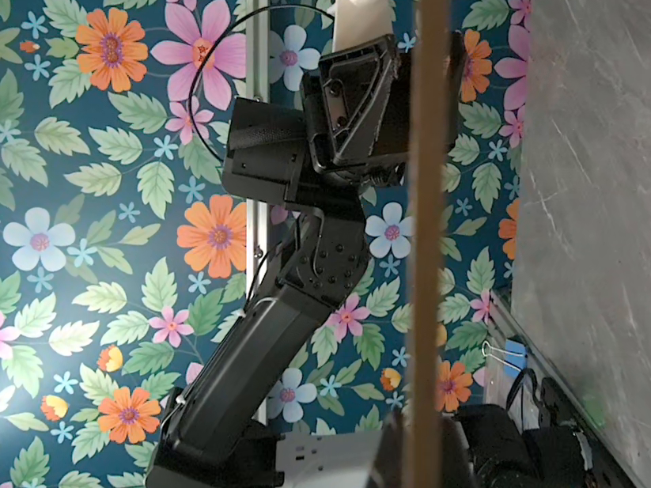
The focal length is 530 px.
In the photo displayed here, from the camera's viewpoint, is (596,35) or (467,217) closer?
(596,35)

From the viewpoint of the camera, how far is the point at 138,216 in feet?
2.771

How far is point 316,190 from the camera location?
41.1 centimetres

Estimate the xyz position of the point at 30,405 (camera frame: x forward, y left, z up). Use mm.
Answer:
(930, 428, -213)

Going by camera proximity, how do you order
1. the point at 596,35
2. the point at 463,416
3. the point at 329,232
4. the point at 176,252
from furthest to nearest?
1. the point at 176,252
2. the point at 463,416
3. the point at 596,35
4. the point at 329,232

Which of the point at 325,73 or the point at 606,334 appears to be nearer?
the point at 325,73

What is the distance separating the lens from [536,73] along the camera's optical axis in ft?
2.240

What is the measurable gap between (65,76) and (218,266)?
0.334 meters

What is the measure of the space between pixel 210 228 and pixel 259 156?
1.547 ft

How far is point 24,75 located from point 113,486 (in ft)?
2.014

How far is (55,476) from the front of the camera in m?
0.968

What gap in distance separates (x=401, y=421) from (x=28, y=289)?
89.2 centimetres

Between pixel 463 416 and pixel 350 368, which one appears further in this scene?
pixel 350 368

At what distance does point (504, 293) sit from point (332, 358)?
1.001 ft

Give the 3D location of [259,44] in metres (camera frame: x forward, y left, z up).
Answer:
(0.736, 0.088, 0.265)

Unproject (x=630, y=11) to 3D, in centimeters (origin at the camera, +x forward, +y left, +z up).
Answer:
(46.1, -30.5, 21.5)

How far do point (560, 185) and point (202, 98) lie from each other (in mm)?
517

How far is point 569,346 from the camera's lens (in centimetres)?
63.8

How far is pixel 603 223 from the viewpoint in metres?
0.542

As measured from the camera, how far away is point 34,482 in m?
0.969

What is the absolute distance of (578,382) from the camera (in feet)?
2.040

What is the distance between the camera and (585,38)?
21.60 inches

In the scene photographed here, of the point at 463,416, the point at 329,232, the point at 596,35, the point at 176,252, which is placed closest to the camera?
the point at 329,232
